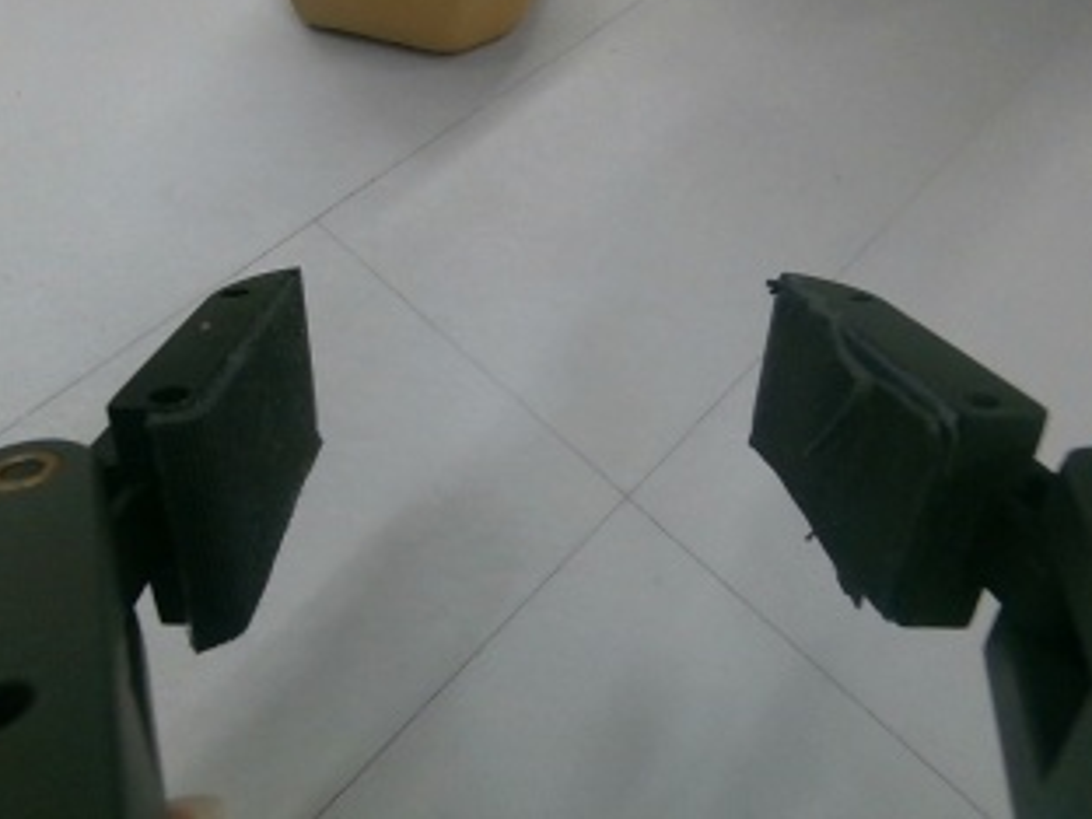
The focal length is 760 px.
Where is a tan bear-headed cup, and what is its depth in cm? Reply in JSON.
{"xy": [439, 15], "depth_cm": 18.4}
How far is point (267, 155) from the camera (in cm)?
18.1
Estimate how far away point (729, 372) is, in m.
0.157
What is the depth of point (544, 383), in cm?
15.4
